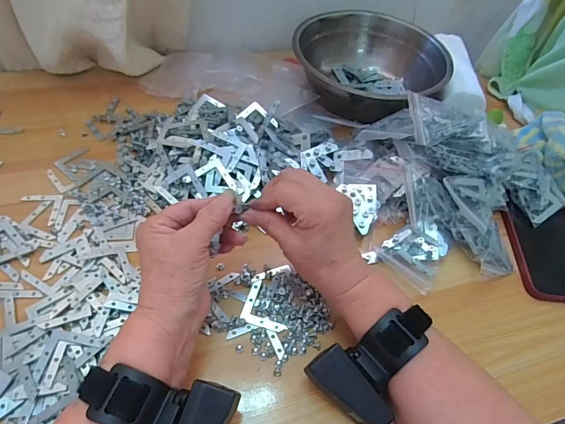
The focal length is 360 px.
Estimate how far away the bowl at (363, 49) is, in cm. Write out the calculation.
Edge pixels: (297, 59), (452, 59)
True size ≈ 21.9 cm
Size in pixels = 452 - 297 = 155 px
Distance from the camera = focal length * true size / size in pixels = 360 * 21.9 / 155 = 50.9 cm
